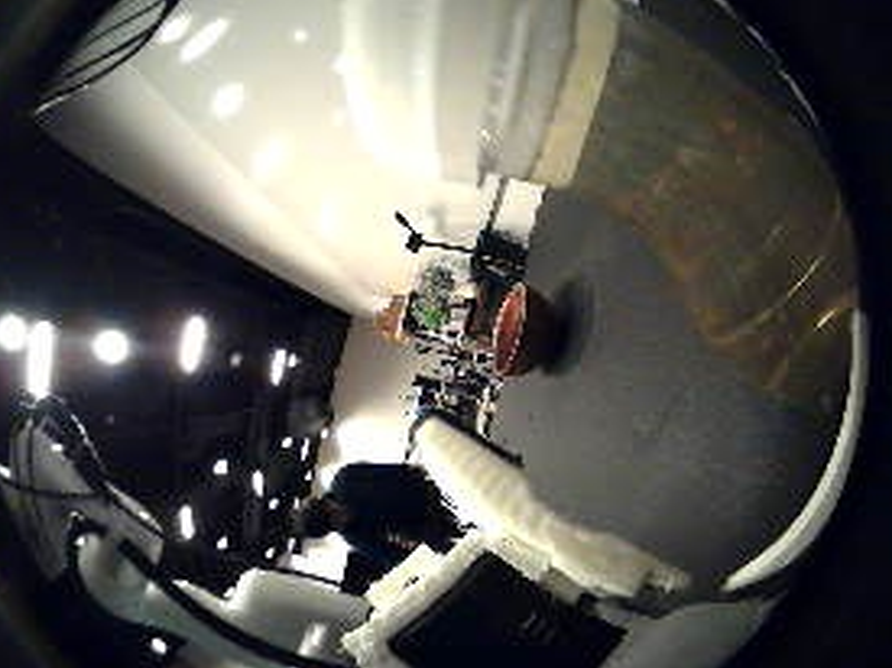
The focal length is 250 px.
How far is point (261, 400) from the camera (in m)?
3.759
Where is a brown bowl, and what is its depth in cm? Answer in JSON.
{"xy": [527, 325], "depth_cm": 39.4}
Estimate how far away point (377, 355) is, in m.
6.471
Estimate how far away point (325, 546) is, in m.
4.487
